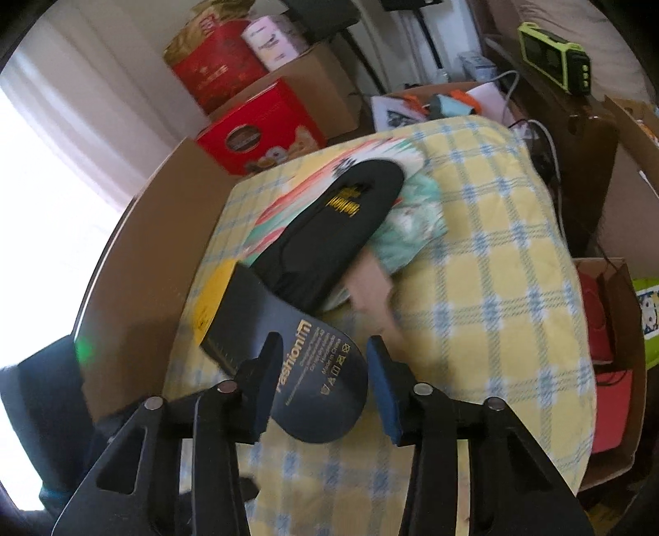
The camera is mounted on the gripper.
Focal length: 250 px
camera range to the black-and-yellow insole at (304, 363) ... 14 cm.
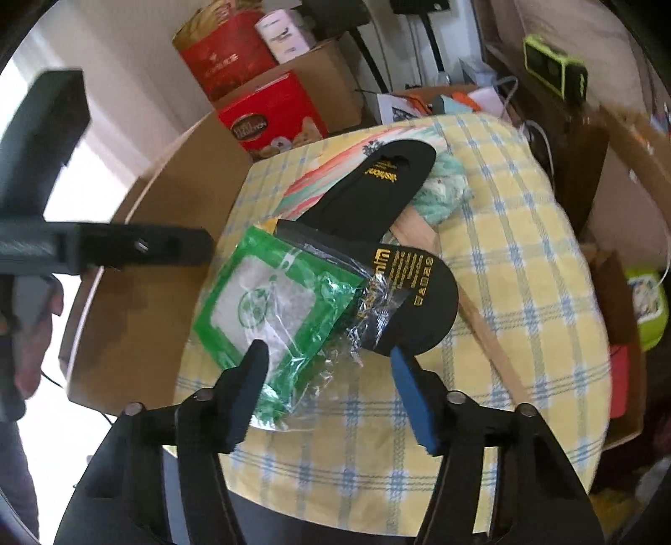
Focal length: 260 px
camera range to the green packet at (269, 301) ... 19 cm.
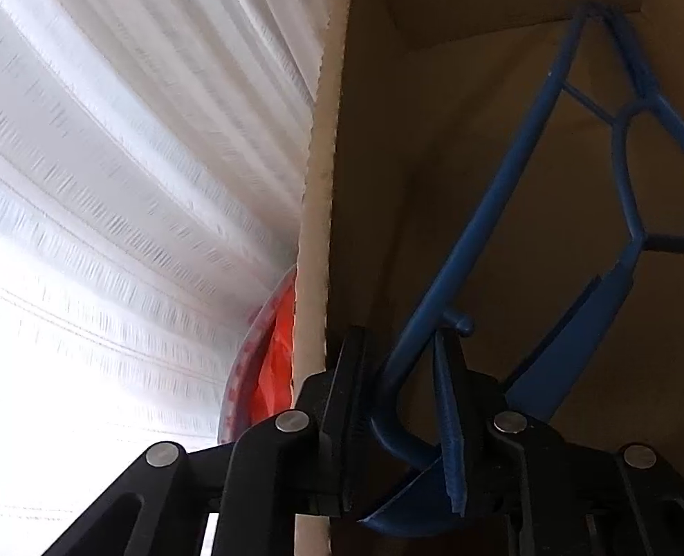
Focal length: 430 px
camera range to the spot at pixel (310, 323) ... 12 cm.
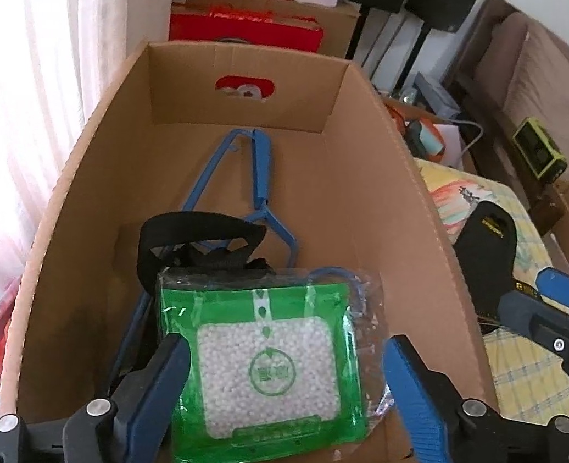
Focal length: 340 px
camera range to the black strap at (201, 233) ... 24 cm.
